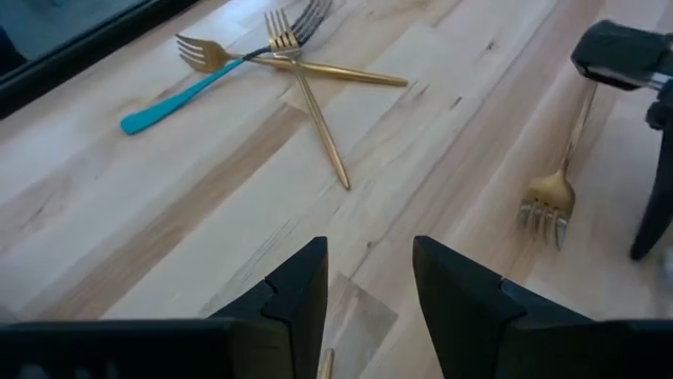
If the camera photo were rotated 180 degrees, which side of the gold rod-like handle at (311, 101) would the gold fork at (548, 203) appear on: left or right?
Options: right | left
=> left
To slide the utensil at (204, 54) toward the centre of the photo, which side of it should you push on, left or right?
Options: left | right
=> left
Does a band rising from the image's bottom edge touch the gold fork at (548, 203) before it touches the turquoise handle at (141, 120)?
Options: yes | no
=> yes
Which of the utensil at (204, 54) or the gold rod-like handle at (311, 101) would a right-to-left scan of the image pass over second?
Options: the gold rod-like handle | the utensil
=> the utensil
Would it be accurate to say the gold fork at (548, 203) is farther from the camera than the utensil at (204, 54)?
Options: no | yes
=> no
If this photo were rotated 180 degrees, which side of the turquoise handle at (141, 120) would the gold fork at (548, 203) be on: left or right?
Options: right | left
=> left
